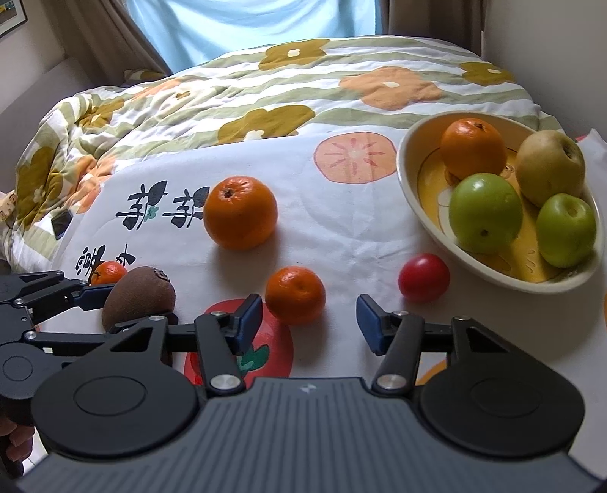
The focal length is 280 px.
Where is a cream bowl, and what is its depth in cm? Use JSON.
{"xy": [410, 190], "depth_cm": 18.5}
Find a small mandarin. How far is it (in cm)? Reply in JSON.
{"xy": [295, 295], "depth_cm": 16.3}
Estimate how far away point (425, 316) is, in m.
0.167
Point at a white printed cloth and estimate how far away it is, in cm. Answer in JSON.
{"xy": [342, 228], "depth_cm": 21.9}
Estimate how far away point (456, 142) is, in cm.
19.7
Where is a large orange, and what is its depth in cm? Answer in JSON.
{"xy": [240, 212], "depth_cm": 19.6}
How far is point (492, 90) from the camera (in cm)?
62.4
